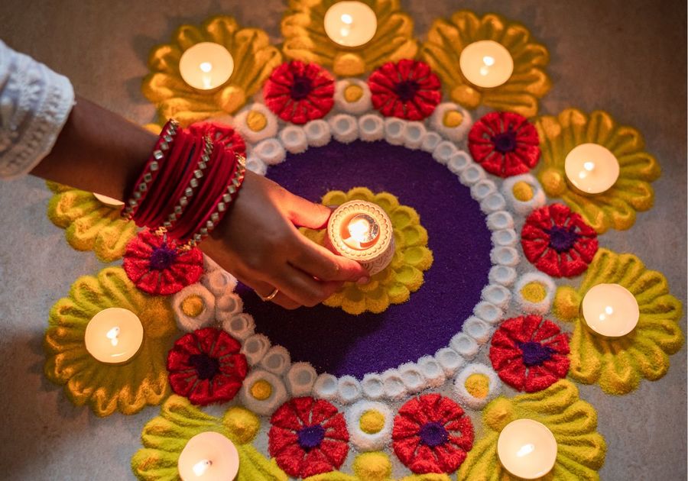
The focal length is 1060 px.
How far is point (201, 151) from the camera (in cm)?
60.3
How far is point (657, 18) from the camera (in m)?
0.804
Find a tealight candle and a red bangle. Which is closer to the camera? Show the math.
Tealight candle: pixel (362, 234), depth: about 68.0 cm
Red bangle: pixel (150, 168), depth: about 58.8 cm
Depths: 58.8 < 68.0
Closer: red bangle
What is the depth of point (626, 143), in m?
0.755
